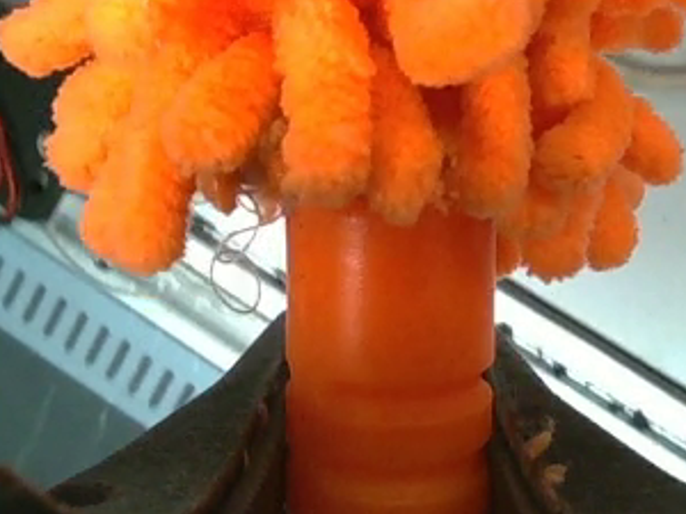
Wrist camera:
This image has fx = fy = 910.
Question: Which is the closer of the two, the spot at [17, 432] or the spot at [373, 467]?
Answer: the spot at [373, 467]

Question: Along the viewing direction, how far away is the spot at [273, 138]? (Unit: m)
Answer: 0.09m

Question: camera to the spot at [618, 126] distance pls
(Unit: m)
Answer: 0.10m

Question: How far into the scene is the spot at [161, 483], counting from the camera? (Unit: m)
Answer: 0.08m

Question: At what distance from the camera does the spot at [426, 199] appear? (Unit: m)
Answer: 0.09m

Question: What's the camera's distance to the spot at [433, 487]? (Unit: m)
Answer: 0.10m

